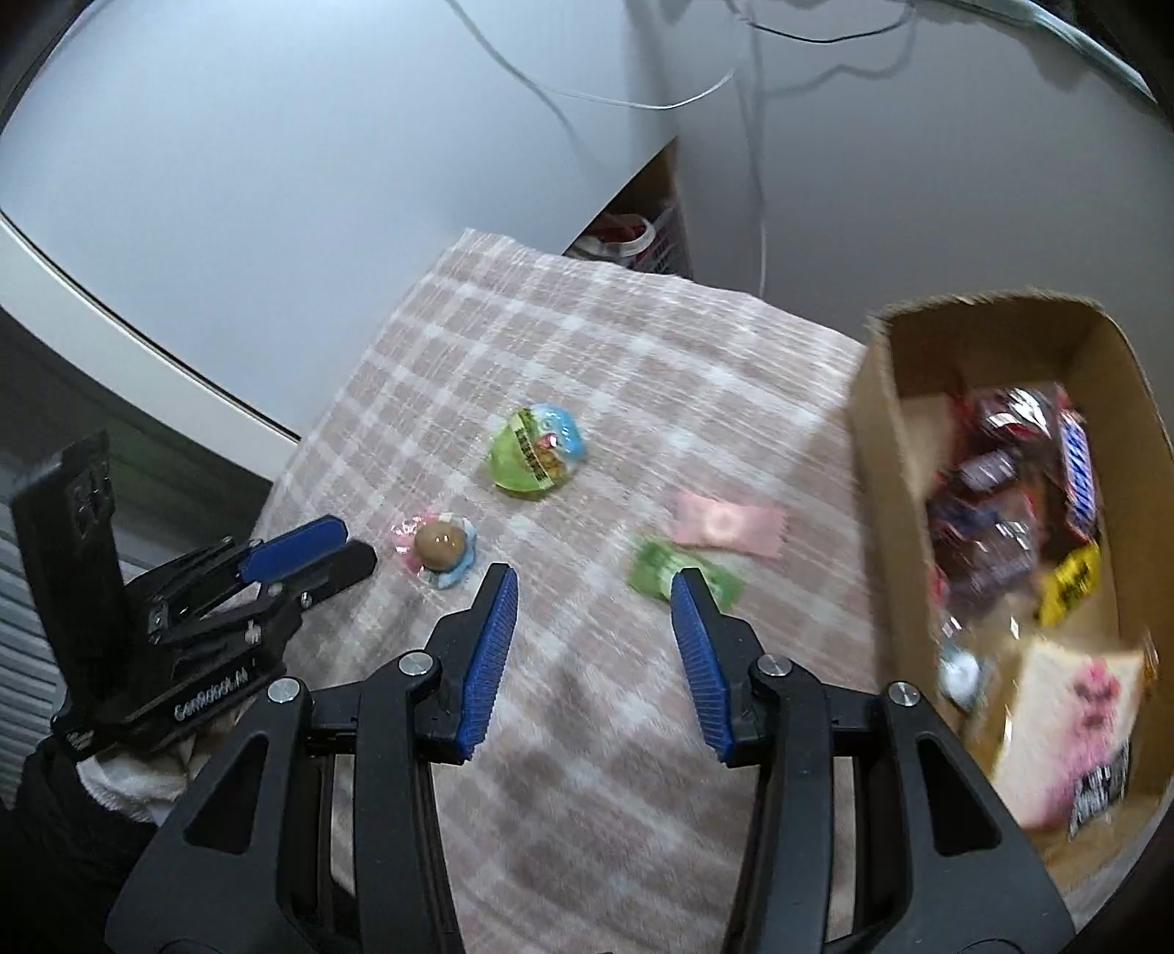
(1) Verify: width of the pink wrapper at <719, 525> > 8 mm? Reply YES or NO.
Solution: YES
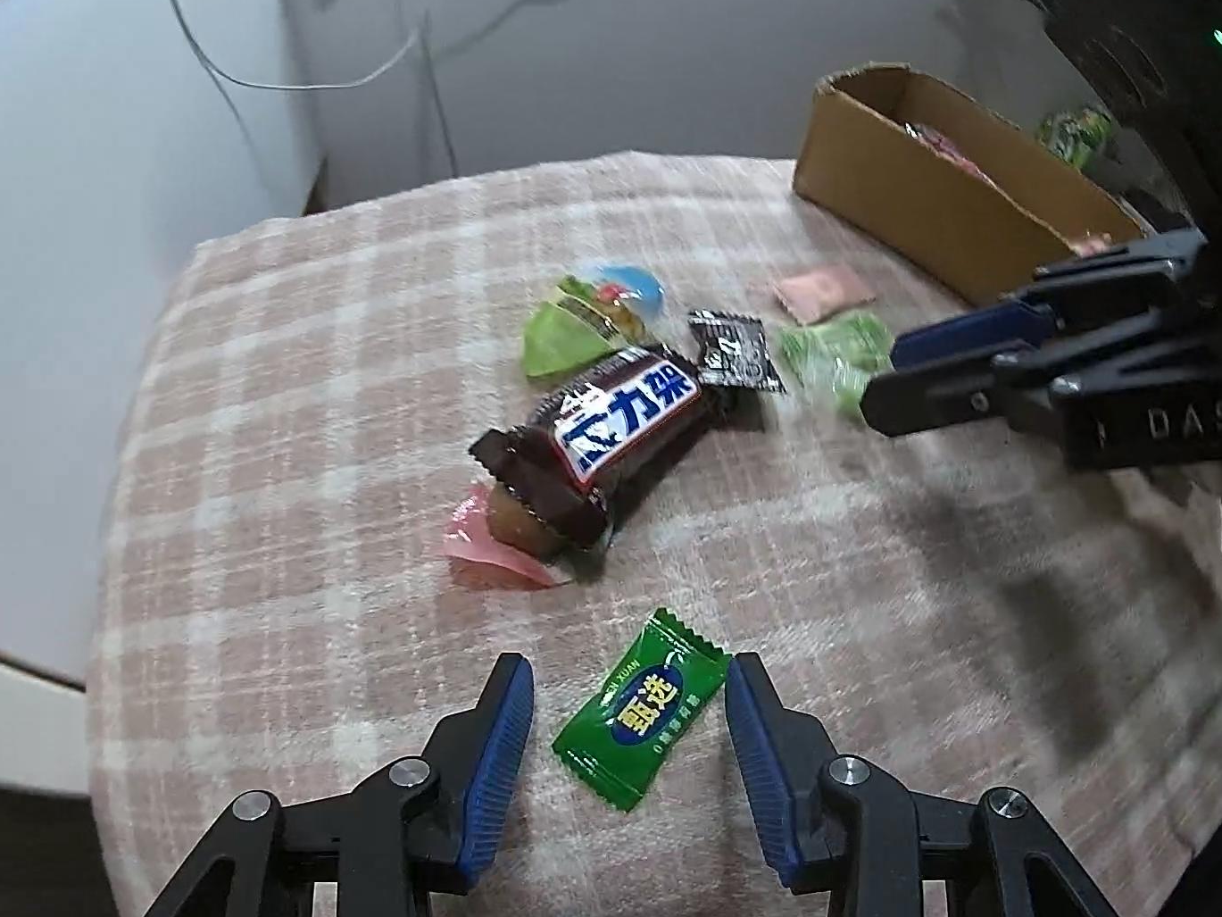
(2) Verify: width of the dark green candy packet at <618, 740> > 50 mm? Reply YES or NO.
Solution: NO
